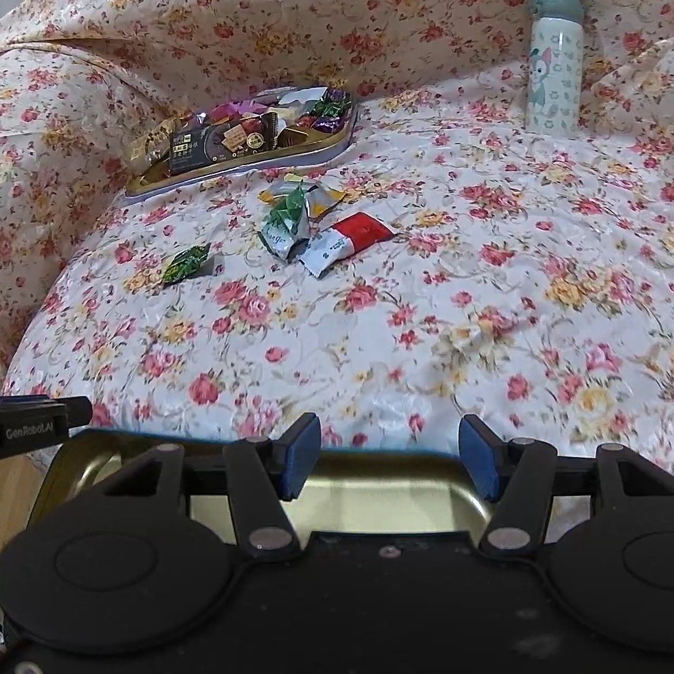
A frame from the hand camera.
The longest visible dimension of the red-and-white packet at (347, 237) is 2.8 inches.
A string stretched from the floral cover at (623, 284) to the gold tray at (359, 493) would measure 8.8 inches.
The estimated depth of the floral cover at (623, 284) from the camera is 10.1 inches.
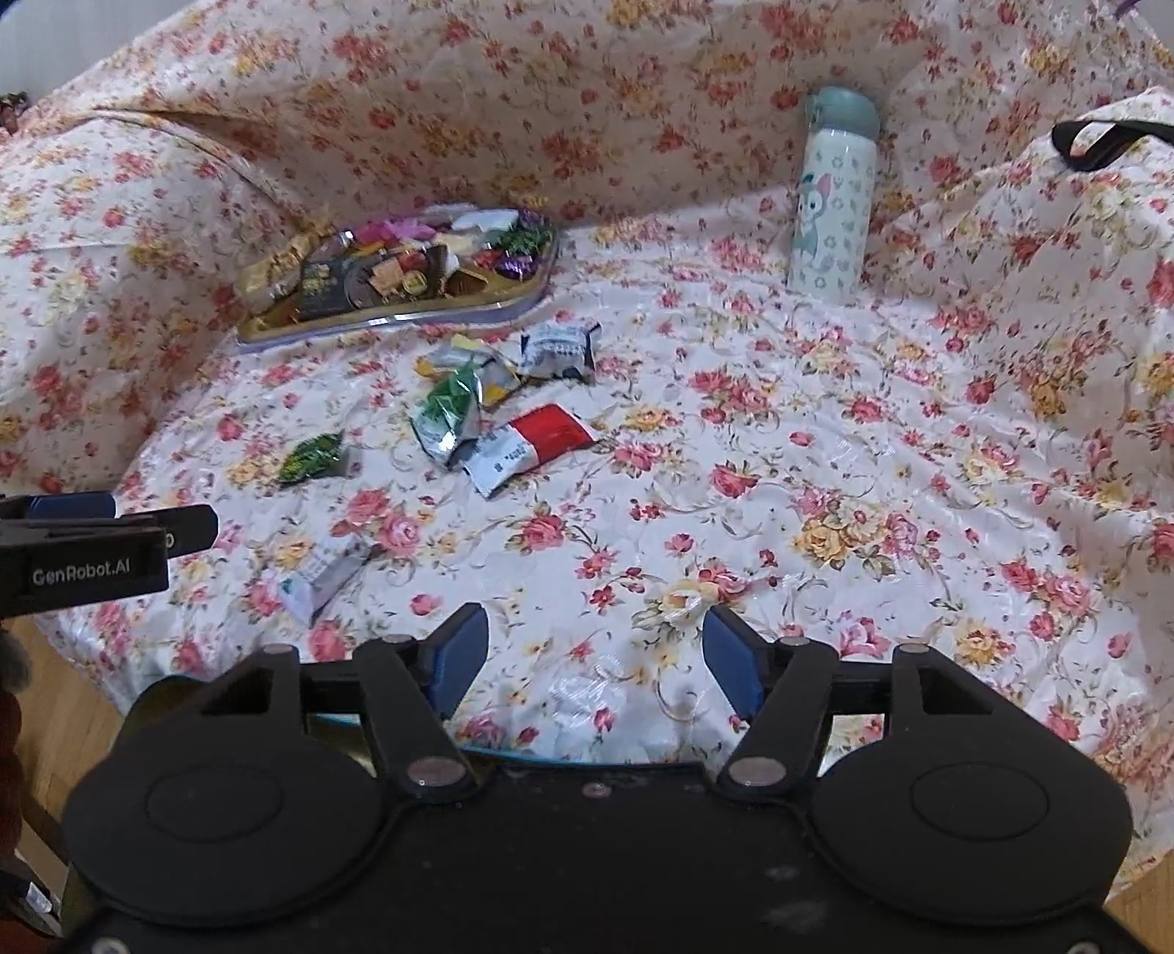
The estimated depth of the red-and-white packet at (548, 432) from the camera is 12.4 inches.
